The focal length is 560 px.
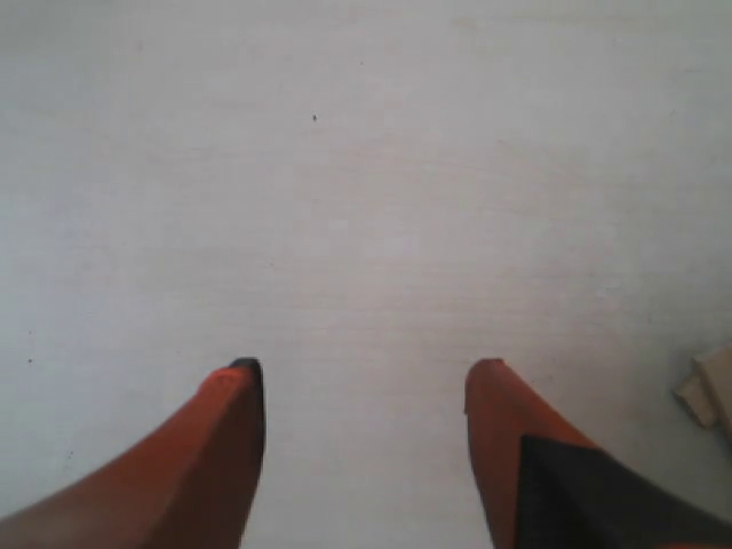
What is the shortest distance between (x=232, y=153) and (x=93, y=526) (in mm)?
195

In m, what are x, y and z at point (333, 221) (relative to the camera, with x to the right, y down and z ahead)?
(-0.013, -0.012, 0.241)

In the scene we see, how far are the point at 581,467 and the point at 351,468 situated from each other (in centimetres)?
16.4

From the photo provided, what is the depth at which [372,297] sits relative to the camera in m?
0.237

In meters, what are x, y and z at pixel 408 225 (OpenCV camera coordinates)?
(0.019, -0.010, 0.243)

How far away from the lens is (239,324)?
9.12 inches

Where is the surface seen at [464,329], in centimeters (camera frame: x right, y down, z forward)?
(4.3, 3.4, 23.8)

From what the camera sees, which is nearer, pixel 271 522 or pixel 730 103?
pixel 271 522

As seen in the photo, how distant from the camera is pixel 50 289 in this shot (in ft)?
0.746

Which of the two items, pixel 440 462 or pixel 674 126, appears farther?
pixel 674 126

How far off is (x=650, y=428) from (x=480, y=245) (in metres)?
0.104

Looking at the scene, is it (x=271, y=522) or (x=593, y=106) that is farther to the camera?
(x=593, y=106)

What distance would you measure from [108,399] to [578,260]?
0.203 m

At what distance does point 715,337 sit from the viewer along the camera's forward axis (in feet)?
0.808

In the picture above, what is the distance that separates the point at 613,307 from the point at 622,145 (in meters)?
0.073

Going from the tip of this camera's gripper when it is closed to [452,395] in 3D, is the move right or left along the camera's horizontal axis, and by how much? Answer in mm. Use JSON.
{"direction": "right", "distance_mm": 35}

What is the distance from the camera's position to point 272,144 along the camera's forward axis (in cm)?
24.3

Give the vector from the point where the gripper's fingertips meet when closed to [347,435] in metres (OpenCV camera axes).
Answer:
(-0.009, 0.043, 0.109)

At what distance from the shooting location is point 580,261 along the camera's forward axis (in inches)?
9.70

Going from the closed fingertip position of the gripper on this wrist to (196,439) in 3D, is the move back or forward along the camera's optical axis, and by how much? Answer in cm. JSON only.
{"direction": "back", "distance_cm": 3.6}

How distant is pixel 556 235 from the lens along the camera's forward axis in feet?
0.811

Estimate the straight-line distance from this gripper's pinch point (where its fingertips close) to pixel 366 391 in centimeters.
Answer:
11.5

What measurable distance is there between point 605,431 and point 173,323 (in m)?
0.184

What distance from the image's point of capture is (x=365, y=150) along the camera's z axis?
246 millimetres

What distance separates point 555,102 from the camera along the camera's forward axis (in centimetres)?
25.6
